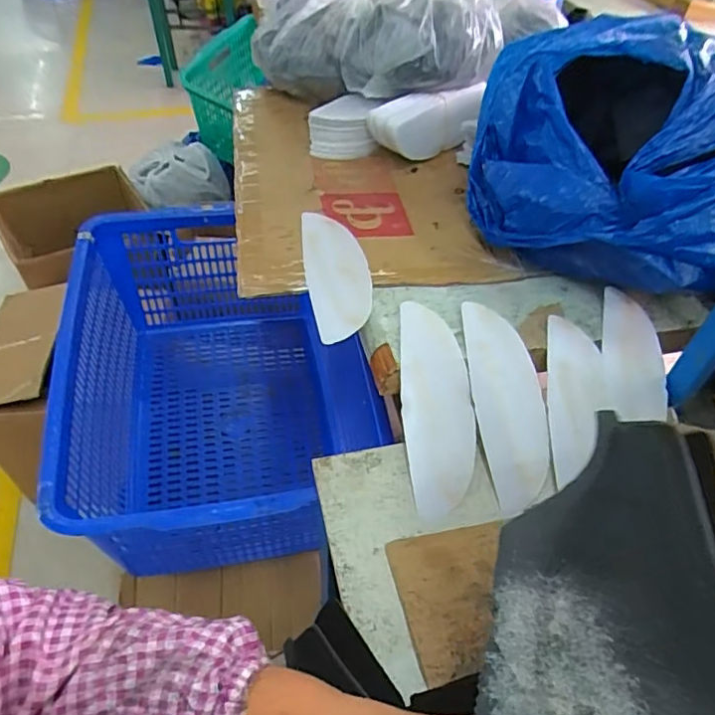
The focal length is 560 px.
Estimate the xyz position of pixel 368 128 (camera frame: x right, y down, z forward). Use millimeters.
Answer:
(16, -315, 804)

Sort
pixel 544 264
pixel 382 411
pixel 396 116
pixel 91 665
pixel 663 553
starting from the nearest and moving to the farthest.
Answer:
pixel 663 553 → pixel 91 665 → pixel 544 264 → pixel 396 116 → pixel 382 411

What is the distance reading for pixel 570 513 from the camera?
0.256m

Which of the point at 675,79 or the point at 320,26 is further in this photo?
the point at 320,26

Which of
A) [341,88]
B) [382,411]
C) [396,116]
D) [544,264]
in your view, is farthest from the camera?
[382,411]

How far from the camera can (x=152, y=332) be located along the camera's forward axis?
1.103m

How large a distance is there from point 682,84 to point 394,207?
33.2 centimetres

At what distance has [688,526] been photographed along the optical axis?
0.239 m

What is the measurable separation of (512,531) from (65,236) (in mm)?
1578

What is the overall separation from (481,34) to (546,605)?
0.763m

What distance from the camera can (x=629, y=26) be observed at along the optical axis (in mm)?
671

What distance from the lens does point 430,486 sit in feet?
1.654

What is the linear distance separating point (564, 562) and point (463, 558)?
0.692ft

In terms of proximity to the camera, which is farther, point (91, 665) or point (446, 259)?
point (446, 259)

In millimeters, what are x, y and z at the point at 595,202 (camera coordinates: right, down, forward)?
(233, -149, 552)

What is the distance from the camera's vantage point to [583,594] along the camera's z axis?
247 mm

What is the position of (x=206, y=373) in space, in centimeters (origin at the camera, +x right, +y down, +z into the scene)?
(-28.5, 3.5, 105.8)

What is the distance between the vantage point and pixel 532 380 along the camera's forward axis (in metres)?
0.523

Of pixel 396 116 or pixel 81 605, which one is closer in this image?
pixel 81 605

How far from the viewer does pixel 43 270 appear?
4.052 feet

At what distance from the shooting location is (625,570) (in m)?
0.244

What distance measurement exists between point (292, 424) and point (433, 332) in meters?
0.488

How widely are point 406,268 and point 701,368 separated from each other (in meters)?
0.318
